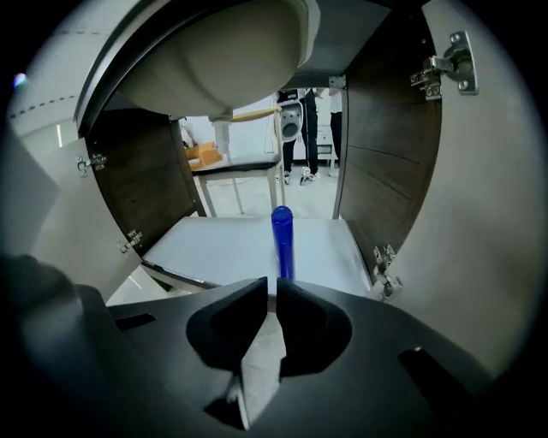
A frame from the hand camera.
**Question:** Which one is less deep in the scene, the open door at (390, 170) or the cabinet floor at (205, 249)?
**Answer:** Pretty sure it's the open door.

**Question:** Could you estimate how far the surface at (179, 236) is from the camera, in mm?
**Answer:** I'd estimate 427mm.

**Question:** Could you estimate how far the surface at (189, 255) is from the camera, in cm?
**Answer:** The surface at (189, 255) sits about 34.4cm away.

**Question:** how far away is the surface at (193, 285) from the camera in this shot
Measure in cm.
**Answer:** Estimated at 26.8cm.

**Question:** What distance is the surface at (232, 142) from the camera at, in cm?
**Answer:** It's roughly 234.3cm from the lens.

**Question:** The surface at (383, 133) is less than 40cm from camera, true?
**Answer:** yep

